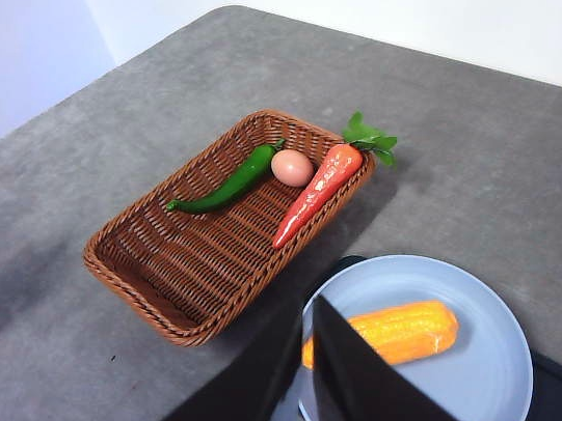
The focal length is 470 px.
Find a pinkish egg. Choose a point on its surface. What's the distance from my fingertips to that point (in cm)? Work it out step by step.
Where the fingertips would meet: at (309, 308), depth ~ 12.3 cm
Pinkish egg: at (292, 167), depth ~ 54.8 cm
Ahead = object depth - fingertip depth = 54.8 - 12.3 = 42.5 cm
Right of the fingertips ~ -1.6 cm
Down from the fingertips ~ -6.4 cm
Distance = sqrt(ahead**2 + right**2 + down**2) = sqrt(42.5**2 + (-1.6)**2 + (-6.4)**2) = 43.0 cm
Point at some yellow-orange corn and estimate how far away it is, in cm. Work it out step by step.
Location: (406, 330)
Opposite edges: (399, 306), (411, 359)
Size in pixels = sqrt((411 - 399)**2 + (359 - 306)**2) = 54 px
Real size ~ 4.4 cm
Distance = focal length * real size / size in pixels = 470 * 4.4 / 54 = 38.3 cm
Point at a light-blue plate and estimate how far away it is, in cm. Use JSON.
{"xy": [484, 364], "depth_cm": 40.6}
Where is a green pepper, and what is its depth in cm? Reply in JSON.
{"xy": [230, 186], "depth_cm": 56.0}
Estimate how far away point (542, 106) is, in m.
0.637
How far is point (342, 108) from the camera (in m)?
0.696
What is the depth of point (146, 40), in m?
1.251
